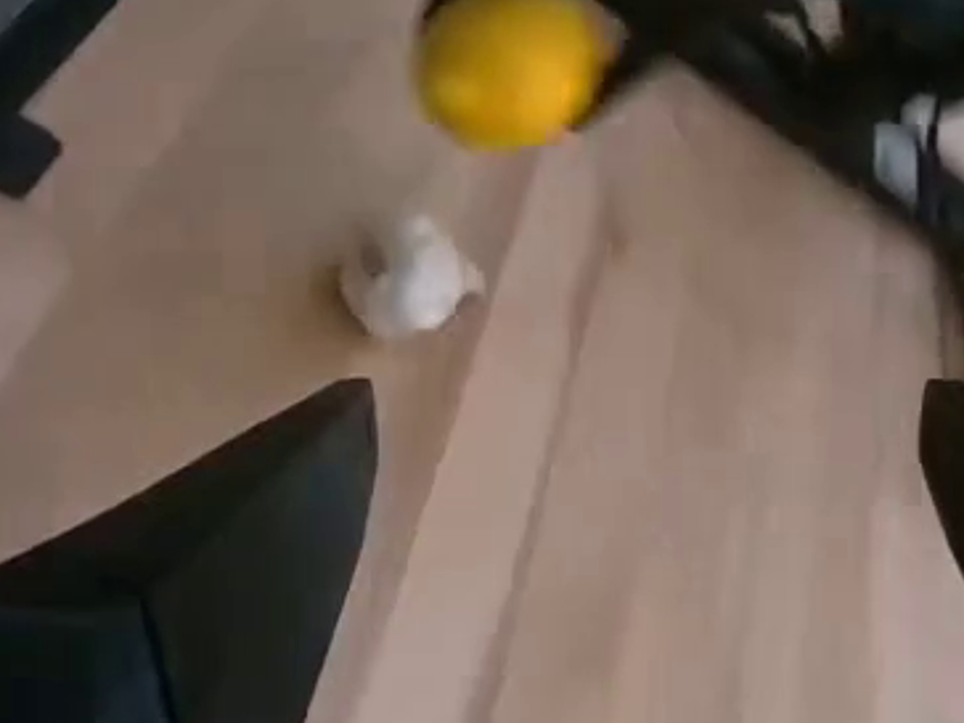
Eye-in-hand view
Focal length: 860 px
What would you say the width of the garlic bulb seen at (x=409, y=282) is? Reply in plain English.
=> The garlic bulb seen at (x=409, y=282) measures 4.5 cm across.
